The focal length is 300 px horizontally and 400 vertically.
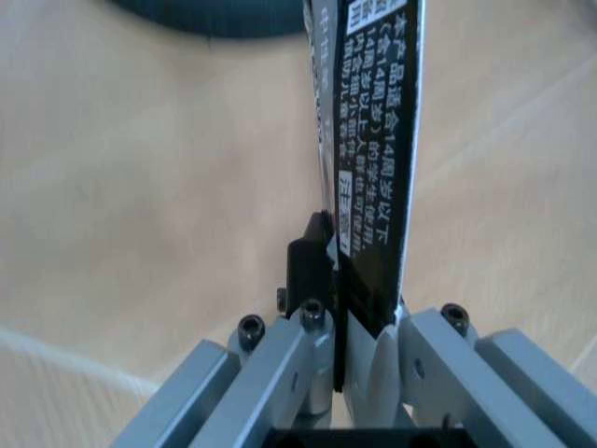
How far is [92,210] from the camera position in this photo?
24.1cm

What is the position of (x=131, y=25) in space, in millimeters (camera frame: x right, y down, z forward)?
(-169, -153, 305)

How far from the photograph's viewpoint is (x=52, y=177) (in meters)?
0.246

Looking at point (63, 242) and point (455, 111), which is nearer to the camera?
point (63, 242)

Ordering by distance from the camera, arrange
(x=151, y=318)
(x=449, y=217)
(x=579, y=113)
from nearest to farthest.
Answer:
1. (x=151, y=318)
2. (x=449, y=217)
3. (x=579, y=113)

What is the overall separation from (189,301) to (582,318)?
13.20 inches

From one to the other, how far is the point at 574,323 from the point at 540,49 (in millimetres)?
261

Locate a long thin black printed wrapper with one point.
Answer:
[373, 139]

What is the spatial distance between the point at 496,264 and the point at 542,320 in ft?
0.161

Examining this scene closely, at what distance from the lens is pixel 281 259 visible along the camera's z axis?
9.79 inches

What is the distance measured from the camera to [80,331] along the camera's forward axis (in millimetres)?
213

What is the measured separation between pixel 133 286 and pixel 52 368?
6.3 centimetres

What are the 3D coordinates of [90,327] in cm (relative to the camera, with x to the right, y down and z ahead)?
(-14.8, 5.5, 21.5)

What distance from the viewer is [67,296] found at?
21.9 centimetres

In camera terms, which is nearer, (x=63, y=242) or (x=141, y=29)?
(x=63, y=242)

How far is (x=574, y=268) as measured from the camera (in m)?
0.279

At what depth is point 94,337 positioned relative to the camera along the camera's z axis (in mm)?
213

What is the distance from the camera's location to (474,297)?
25.8 centimetres
